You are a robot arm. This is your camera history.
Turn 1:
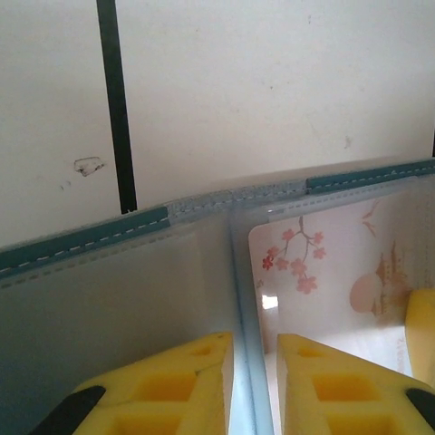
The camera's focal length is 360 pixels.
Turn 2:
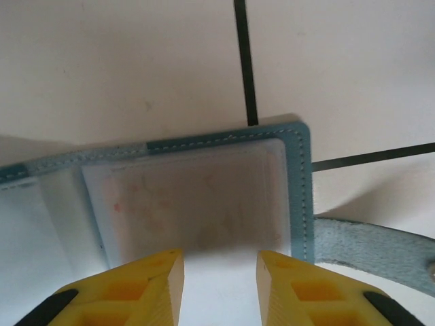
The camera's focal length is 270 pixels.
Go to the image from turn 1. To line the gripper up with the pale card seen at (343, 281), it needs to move 3 centimeters right.
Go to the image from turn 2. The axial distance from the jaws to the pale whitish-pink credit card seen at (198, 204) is 1 centimeter.
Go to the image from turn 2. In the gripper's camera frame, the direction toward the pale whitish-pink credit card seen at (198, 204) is up.
